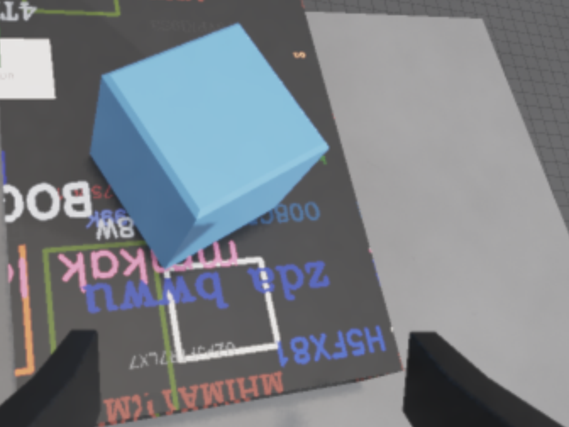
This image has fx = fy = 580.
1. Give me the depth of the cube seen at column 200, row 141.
14.6 cm
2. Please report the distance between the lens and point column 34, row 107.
18.1 cm
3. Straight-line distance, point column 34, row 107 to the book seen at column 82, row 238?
4.7 cm
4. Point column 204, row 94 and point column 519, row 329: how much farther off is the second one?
10.7 cm
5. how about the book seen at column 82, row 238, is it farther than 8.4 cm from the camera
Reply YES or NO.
YES
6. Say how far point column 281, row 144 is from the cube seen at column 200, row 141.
2.2 cm
